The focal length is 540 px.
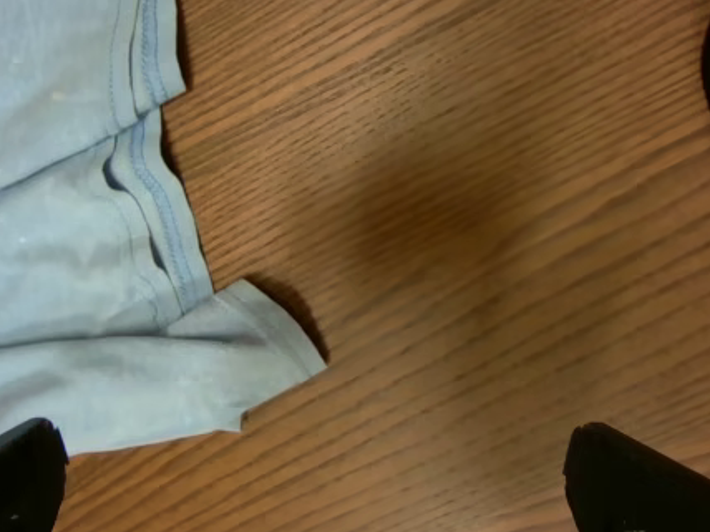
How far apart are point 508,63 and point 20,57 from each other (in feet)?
0.69

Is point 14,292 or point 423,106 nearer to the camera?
point 423,106

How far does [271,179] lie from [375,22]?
3.06 inches

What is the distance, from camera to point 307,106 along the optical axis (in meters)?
0.23

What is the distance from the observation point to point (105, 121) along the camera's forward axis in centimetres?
22.7

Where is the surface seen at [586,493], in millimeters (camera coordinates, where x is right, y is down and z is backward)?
(38, 38, -93)

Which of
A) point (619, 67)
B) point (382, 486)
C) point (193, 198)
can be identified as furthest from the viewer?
point (382, 486)

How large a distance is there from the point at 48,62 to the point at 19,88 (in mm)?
19

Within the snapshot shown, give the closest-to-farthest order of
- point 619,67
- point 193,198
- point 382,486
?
point 619,67, point 193,198, point 382,486

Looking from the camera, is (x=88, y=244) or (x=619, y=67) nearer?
(x=619, y=67)

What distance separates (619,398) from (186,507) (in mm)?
212

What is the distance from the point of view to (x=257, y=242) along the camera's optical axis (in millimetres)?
239

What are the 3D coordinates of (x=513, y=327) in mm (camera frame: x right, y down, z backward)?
(67, 26, -237)

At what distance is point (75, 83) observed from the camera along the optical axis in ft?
0.74

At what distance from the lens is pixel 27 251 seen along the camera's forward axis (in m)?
0.25

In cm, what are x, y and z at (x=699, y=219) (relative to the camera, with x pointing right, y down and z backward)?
(13.5, -1.8, -22.1)

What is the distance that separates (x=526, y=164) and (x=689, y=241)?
0.231 ft

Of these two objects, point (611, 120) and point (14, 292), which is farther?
point (14, 292)

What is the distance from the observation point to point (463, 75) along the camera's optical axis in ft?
0.71

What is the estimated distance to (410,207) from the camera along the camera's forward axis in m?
0.23

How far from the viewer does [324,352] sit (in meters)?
0.25

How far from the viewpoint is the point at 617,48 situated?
0.692 feet

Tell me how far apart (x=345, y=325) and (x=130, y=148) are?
0.407 ft
